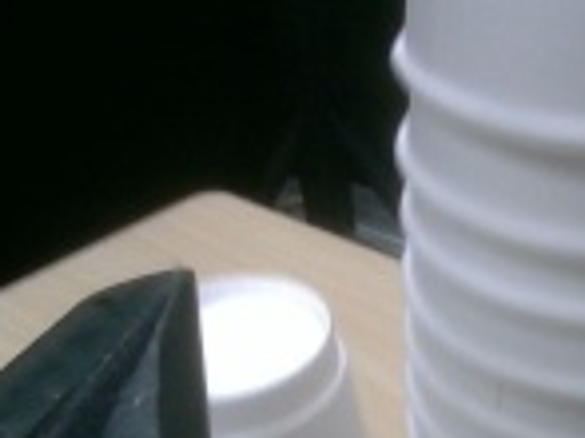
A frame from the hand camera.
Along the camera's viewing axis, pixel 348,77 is 1.41 m out.
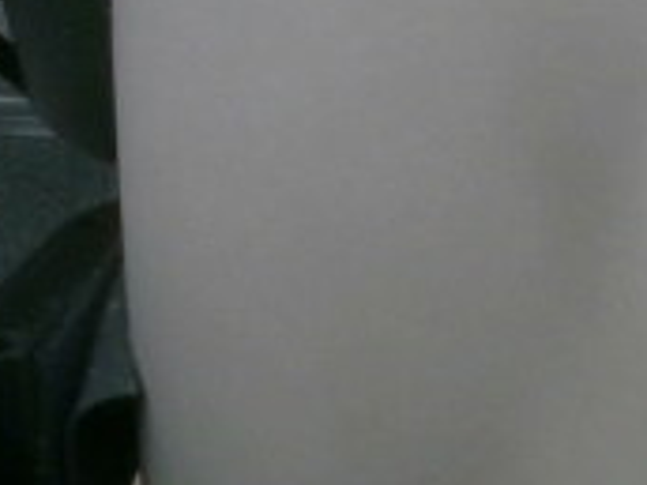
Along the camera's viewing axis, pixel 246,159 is 0.06 m out.
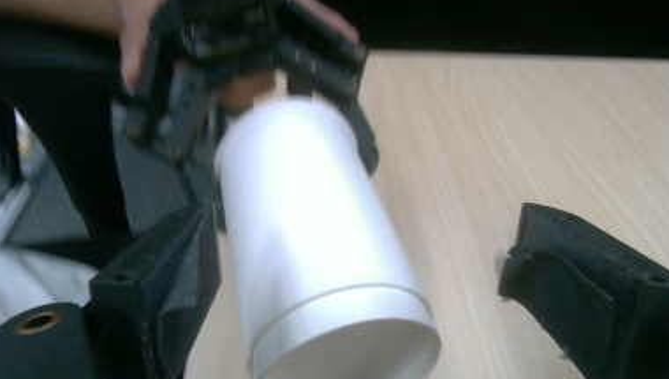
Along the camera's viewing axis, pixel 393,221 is 0.31 m out.
